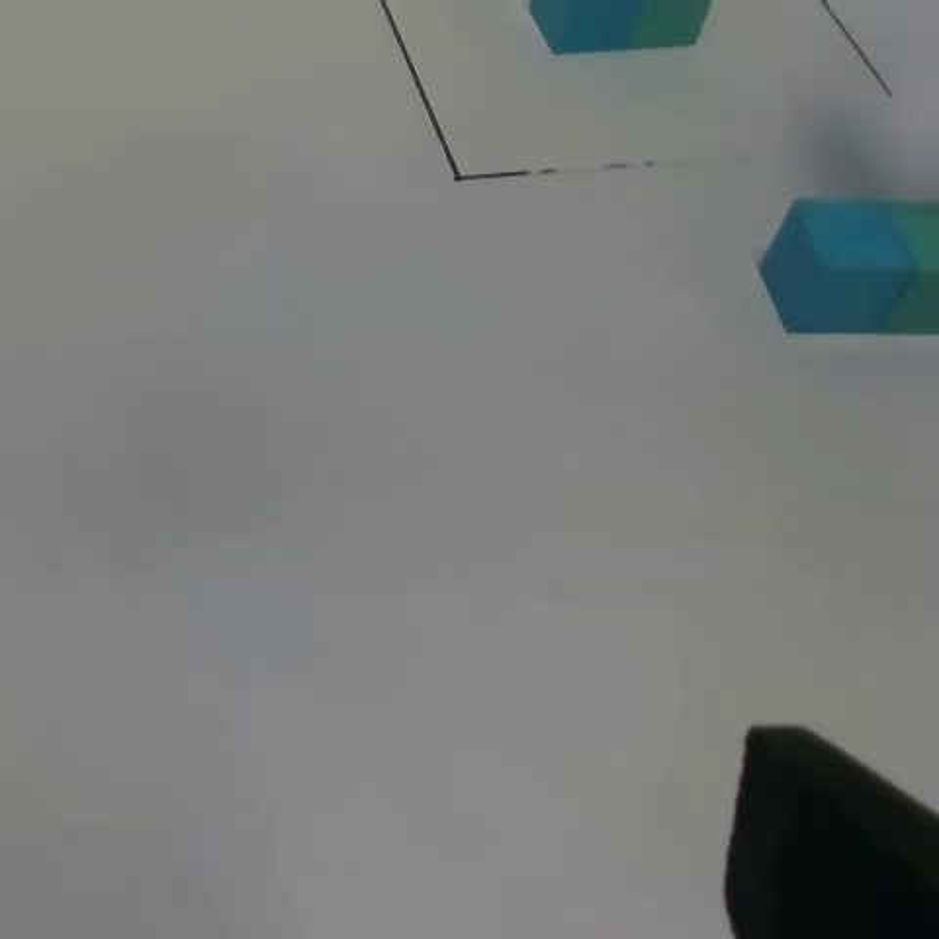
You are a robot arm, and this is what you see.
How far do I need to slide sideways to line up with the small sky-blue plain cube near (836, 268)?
Roughly 204 millimetres to the right for the small sky-blue plain cube near (836, 268).
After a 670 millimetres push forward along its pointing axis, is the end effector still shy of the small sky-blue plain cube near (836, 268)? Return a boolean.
false
